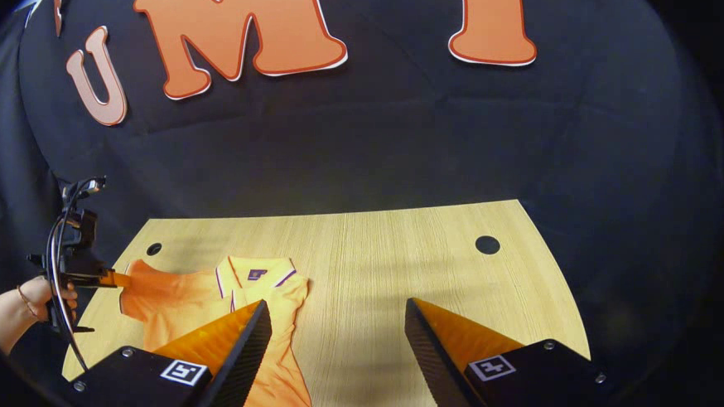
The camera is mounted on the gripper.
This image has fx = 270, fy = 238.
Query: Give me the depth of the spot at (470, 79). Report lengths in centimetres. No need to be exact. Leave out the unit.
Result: 37
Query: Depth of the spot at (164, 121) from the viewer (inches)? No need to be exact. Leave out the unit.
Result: 17
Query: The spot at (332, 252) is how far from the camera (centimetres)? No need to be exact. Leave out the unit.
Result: 56
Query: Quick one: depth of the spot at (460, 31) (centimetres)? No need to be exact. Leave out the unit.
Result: 30
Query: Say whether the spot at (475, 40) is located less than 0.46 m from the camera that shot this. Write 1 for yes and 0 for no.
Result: 1
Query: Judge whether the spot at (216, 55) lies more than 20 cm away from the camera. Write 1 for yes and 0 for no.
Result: 1
